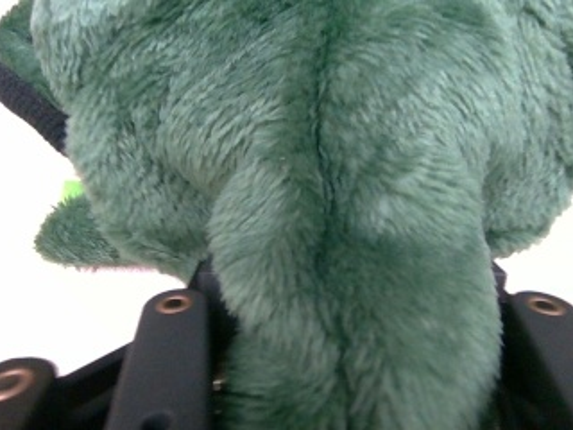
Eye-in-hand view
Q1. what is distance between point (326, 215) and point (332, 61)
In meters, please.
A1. My estimate is 0.028 meters.

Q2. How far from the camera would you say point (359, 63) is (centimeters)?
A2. Depth: 7.0 centimeters.

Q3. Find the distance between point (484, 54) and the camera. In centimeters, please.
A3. I'd estimate 7.1 centimeters.

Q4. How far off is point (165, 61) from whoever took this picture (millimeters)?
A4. Roughly 77 millimeters from the viewpoint.

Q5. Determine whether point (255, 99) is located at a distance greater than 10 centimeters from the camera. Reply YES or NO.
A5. NO

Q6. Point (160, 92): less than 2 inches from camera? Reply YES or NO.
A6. NO

